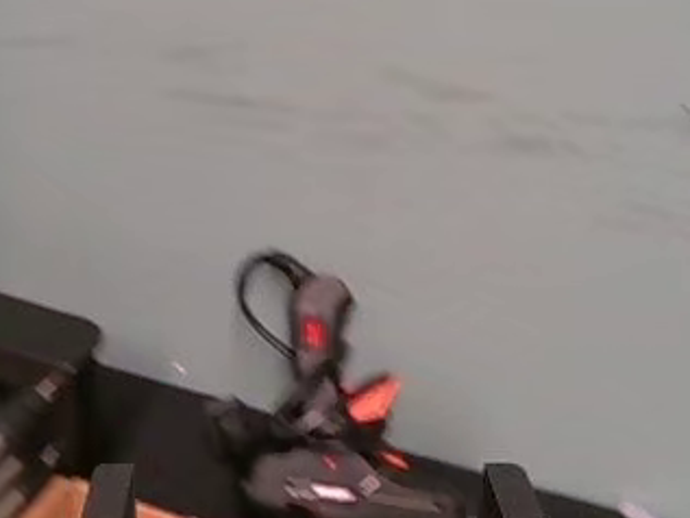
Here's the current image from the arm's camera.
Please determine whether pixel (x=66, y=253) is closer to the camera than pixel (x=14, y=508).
No

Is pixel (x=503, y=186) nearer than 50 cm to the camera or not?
Yes

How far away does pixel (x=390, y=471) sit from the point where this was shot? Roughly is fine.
36 cm

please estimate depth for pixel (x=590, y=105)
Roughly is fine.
32 cm

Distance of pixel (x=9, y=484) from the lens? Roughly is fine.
30 cm

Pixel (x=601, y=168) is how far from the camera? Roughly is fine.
33 cm

